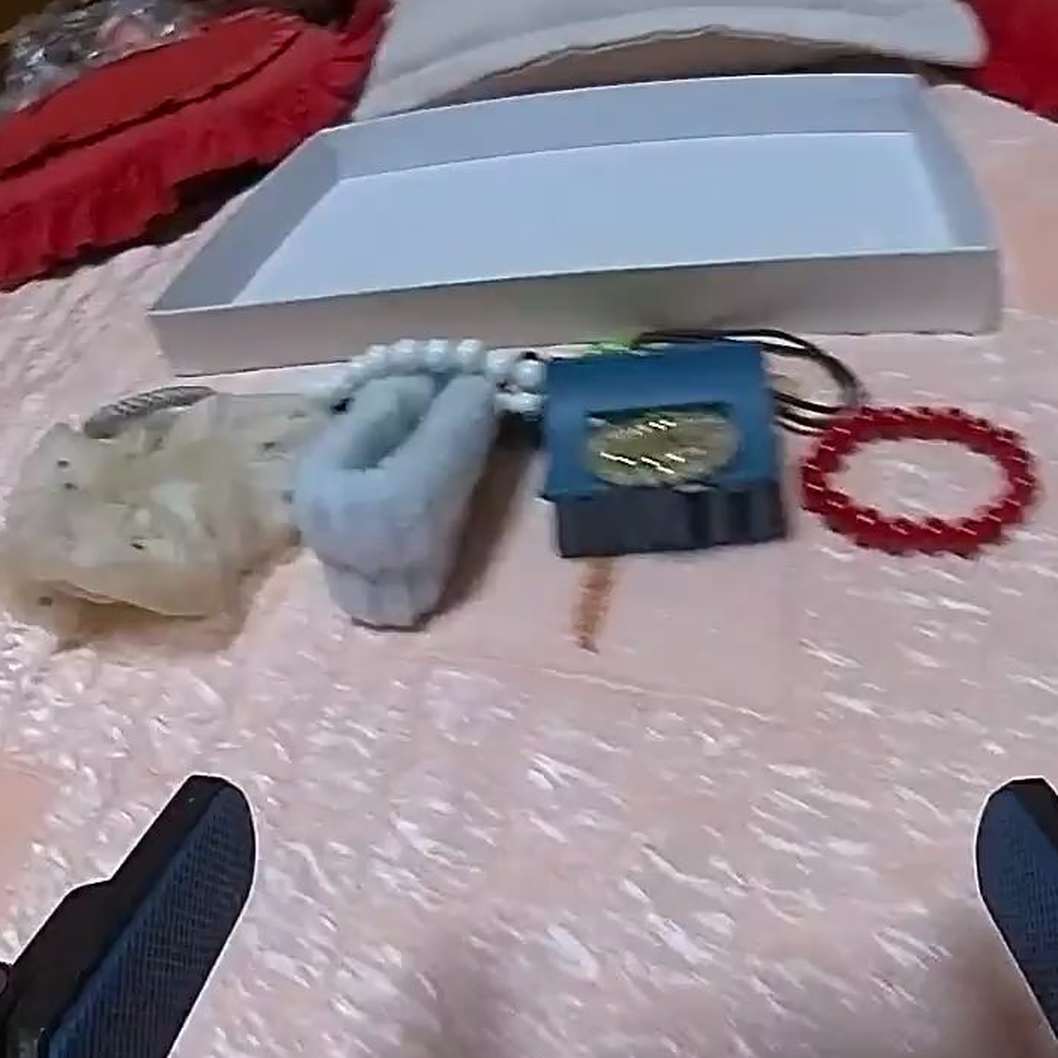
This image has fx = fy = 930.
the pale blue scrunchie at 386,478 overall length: 6.9 cm
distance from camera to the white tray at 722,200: 39.7 cm
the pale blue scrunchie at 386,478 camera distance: 22.3 cm
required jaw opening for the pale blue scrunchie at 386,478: 4.4 cm
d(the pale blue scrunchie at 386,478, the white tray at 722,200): 24.6 cm
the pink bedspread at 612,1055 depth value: 15.3 cm
